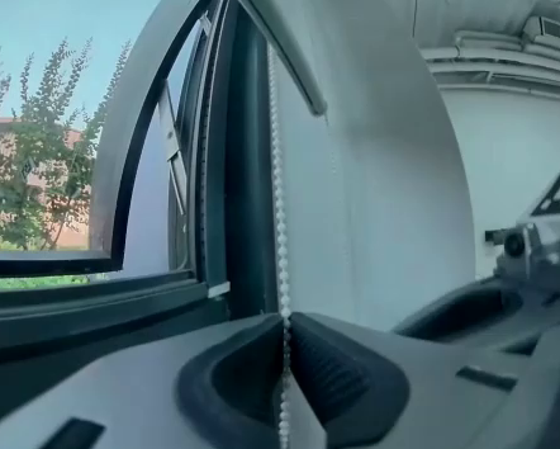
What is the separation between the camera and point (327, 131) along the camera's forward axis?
0.218 m

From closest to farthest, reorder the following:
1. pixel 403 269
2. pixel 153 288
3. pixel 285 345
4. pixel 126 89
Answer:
pixel 285 345, pixel 153 288, pixel 403 269, pixel 126 89

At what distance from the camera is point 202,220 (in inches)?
7.50

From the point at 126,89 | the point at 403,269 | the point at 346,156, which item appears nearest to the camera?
the point at 403,269

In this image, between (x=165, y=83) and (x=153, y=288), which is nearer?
(x=153, y=288)

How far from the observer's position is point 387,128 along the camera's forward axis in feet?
0.615

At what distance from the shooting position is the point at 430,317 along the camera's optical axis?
10.3 cm

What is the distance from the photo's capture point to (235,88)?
235 millimetres

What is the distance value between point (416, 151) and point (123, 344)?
0.321 metres

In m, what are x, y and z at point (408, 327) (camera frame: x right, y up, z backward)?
(0.082, -0.067, -0.100)

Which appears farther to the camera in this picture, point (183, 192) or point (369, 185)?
point (183, 192)

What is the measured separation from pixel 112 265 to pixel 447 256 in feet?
1.586

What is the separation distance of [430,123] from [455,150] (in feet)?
0.135

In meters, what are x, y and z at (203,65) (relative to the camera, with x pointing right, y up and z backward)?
(-0.109, 0.224, -0.212)

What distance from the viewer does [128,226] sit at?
311 millimetres

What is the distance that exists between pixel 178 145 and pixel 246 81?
0.436ft

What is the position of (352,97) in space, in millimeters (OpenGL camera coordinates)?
(92, 161, -205)

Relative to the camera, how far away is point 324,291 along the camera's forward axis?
0.212 meters

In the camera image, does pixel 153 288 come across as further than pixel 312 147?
No

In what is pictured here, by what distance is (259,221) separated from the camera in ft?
0.696

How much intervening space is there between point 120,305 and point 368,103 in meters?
0.310

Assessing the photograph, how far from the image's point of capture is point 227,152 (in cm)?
22.8

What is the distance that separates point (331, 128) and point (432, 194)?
14.0cm
